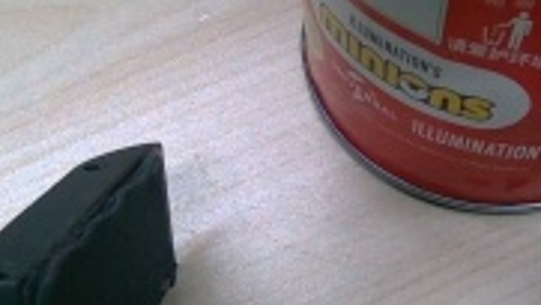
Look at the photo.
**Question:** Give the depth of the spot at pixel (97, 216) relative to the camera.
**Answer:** 0.076 m from the camera.

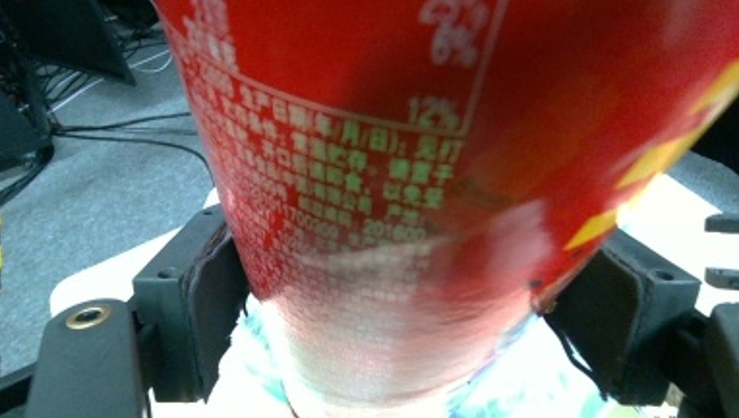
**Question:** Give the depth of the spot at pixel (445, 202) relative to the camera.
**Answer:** 0.045 m from the camera.

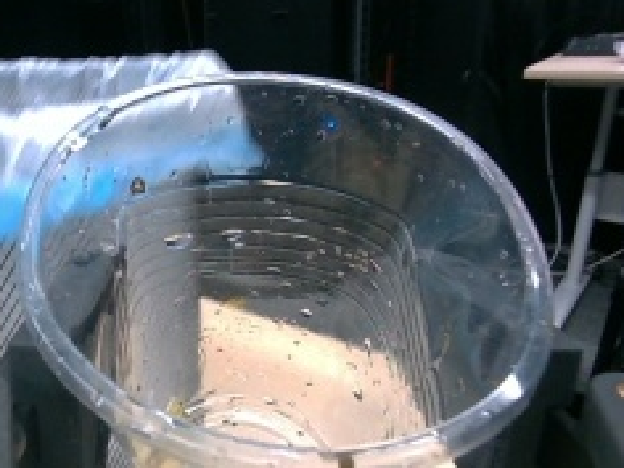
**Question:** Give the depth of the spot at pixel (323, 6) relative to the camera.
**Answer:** 1.630 m from the camera.

